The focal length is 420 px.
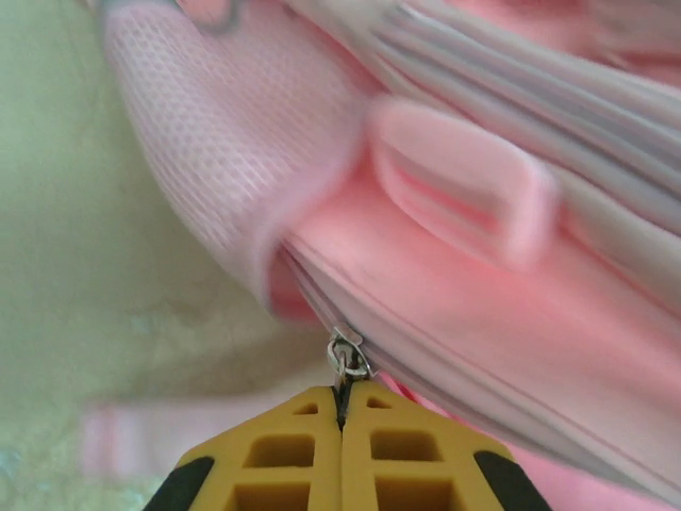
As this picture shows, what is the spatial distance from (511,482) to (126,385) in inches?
6.08

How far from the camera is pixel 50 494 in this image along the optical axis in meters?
0.147

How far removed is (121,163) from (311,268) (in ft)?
0.452

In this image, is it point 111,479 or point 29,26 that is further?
point 29,26

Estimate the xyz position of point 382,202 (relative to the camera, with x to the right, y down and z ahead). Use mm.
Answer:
(11, -11, 95)

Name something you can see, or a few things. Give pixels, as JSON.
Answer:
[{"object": "bag", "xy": [479, 298]}]

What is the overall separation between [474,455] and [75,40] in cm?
23.2

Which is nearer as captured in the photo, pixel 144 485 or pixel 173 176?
pixel 173 176

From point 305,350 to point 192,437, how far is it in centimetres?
6.0

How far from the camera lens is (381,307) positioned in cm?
8.4

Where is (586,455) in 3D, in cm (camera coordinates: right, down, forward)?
(4.3, 3.5, 7.1)

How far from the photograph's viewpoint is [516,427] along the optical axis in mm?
76

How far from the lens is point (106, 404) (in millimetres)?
160

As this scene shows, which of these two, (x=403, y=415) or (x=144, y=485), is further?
(x=144, y=485)

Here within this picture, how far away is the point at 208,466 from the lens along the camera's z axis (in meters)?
0.061

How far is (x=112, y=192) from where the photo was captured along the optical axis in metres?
0.181

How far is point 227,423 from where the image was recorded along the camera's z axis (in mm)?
175

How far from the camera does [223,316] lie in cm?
18.7
